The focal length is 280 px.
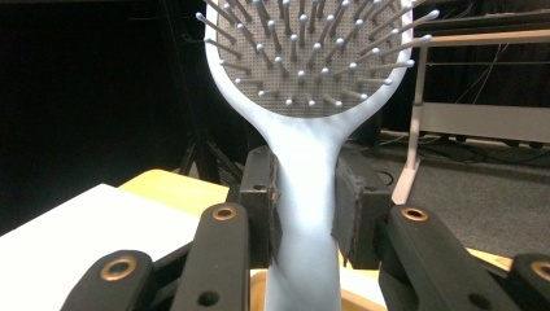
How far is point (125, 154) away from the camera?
117.8 cm

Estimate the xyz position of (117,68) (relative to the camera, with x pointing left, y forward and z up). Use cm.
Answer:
(60.6, 108.3, 34.1)

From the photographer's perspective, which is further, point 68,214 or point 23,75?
point 23,75

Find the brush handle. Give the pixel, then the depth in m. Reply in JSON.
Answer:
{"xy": [302, 214], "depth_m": 0.089}

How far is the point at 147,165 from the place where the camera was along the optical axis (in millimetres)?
1287

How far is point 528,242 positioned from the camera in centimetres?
105.4

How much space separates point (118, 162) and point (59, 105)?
31.1 cm

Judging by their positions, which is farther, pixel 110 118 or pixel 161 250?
pixel 110 118

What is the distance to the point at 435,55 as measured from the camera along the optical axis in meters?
1.328

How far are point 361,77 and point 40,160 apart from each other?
44.05 inches

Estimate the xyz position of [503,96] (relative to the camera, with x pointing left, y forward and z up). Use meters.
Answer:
(-1.071, 1.299, 0.277)

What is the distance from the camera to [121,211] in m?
0.396

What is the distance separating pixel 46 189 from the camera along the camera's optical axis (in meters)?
0.916

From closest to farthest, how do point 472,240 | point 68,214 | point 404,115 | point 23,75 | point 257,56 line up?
point 257,56, point 68,214, point 23,75, point 472,240, point 404,115

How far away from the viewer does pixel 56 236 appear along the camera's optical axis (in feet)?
1.177

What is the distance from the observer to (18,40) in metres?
0.805
